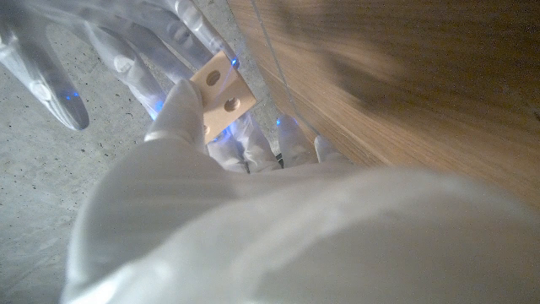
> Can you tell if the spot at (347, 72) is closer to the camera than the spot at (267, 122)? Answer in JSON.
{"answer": true}
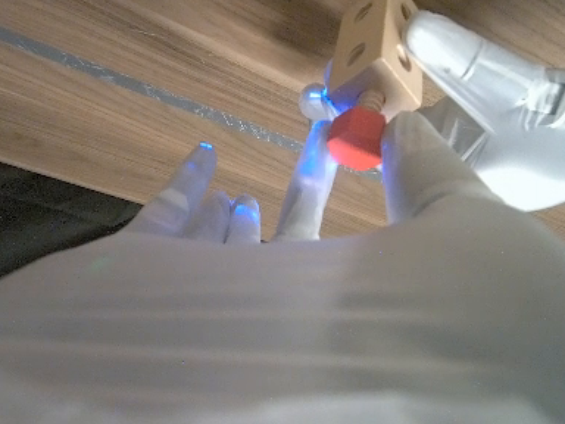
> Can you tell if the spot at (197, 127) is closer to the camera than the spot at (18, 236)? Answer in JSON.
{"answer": true}
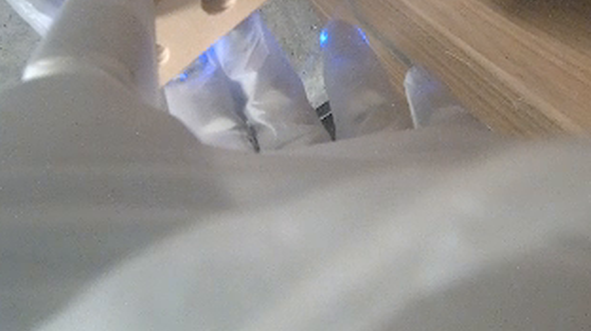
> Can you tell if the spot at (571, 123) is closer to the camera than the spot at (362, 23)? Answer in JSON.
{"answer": true}
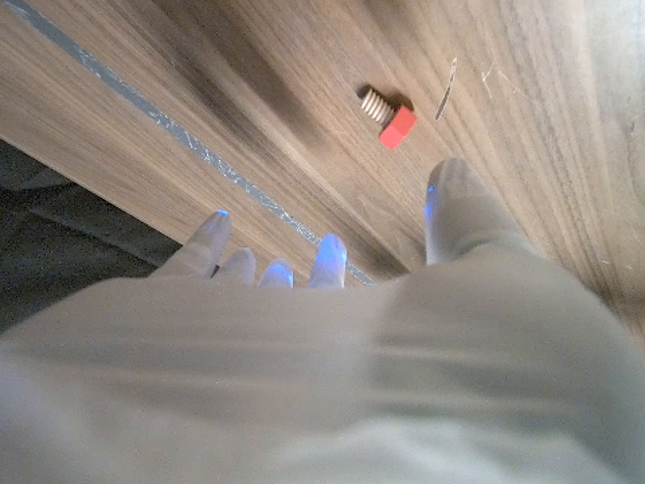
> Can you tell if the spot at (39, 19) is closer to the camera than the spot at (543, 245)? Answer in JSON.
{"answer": true}
